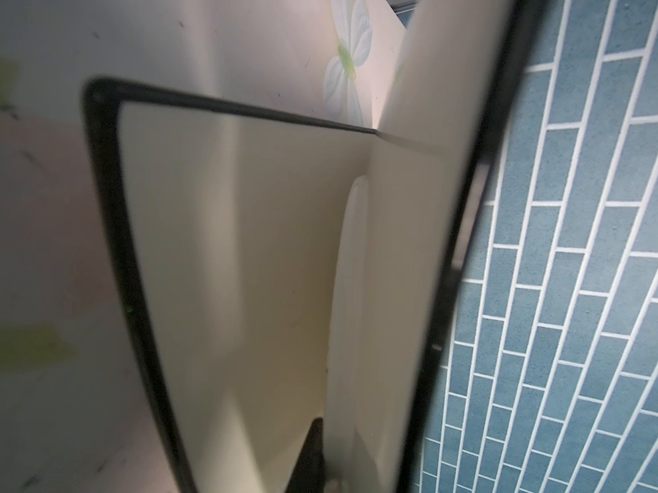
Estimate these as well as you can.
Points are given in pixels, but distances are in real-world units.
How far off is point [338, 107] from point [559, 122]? Close to 13.1 inches.
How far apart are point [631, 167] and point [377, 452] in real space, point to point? Approximately 18.5 inches.
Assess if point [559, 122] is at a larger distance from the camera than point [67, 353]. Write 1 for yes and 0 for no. 1
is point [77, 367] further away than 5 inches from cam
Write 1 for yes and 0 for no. 0
